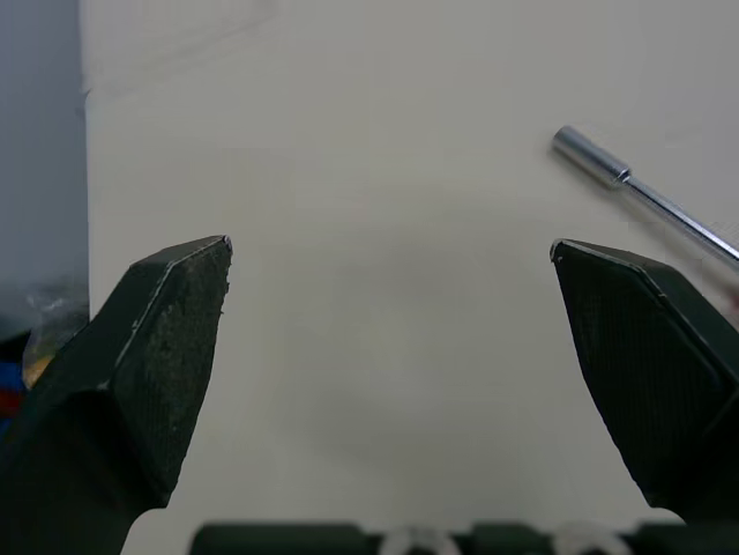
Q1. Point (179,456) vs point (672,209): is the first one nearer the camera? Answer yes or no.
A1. yes

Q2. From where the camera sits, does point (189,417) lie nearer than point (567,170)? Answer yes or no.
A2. yes

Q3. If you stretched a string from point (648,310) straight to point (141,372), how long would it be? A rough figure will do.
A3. approx. 7 centimeters

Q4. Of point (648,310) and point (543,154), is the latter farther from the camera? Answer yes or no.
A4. yes

